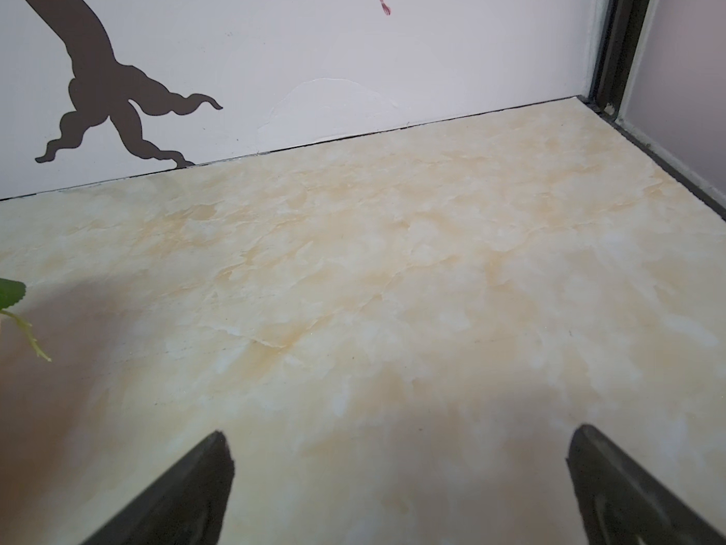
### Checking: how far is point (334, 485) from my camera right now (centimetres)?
Approx. 17.8 cm

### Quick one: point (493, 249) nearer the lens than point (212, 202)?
Yes

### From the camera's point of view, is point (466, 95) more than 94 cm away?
No

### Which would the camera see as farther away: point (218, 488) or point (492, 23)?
Point (492, 23)

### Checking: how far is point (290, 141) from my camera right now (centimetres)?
Approx. 47.9 cm

